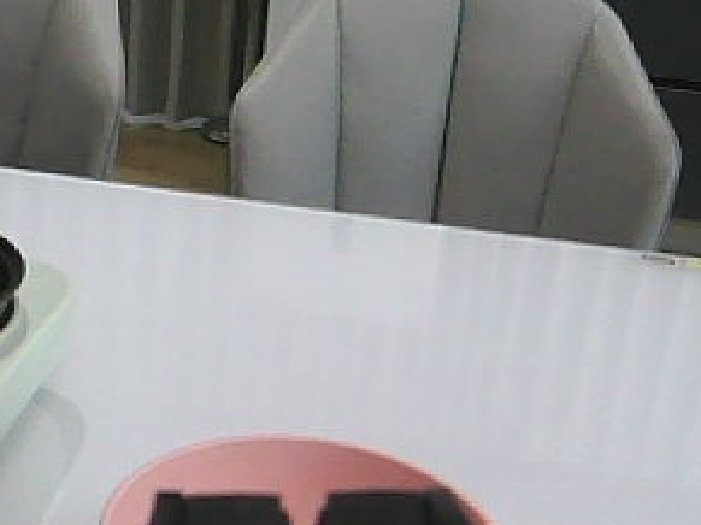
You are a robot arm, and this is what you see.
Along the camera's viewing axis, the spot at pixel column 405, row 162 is 53 inches out.
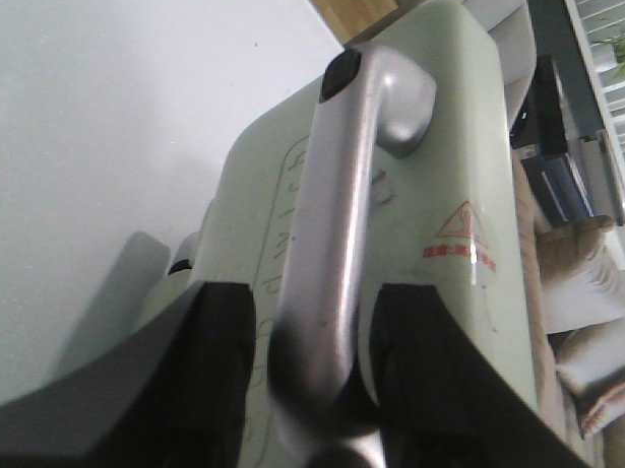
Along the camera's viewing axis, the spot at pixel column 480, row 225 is 6 inches out.
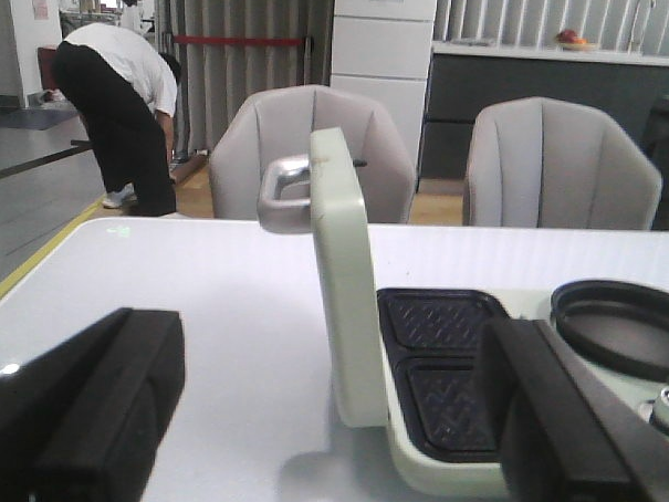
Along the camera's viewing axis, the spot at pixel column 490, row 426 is 4 inches out.
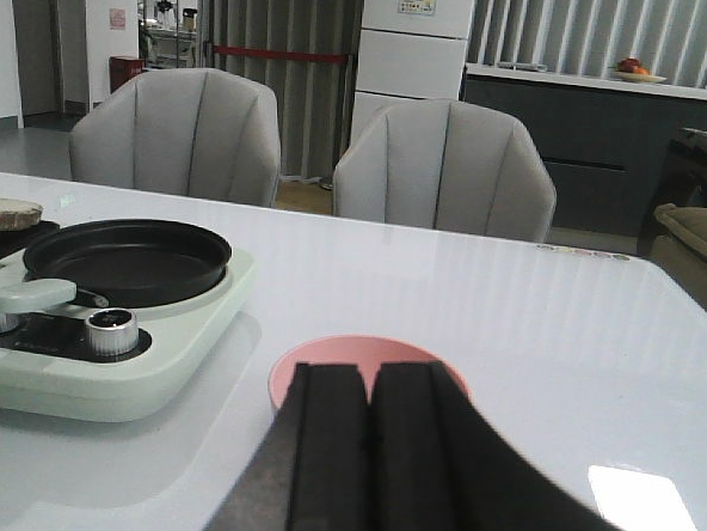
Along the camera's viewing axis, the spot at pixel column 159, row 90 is 54 inches out.
